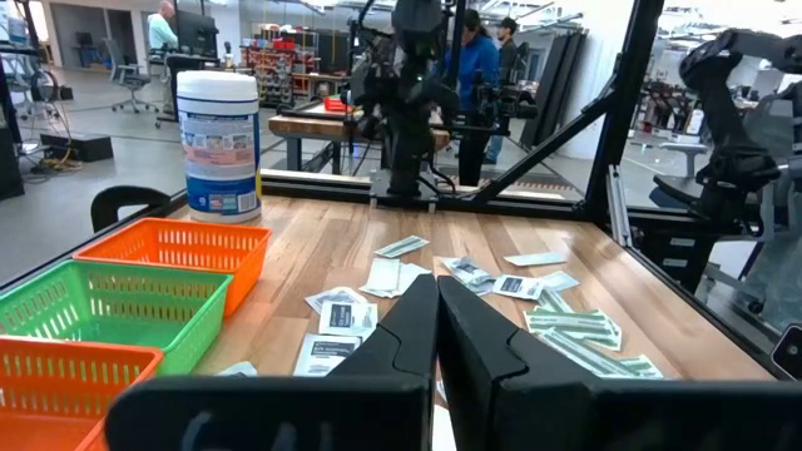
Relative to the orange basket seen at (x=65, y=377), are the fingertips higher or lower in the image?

Higher.

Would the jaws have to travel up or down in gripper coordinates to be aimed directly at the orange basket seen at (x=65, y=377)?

Down.

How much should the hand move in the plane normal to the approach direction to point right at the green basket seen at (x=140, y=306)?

Left by 255 mm, down by 138 mm.

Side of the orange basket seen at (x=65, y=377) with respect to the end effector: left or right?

Left.

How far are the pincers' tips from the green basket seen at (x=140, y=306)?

370 mm.

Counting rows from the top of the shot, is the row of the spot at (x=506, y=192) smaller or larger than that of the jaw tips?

Smaller.

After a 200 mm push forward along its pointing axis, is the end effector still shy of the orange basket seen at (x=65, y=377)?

No.

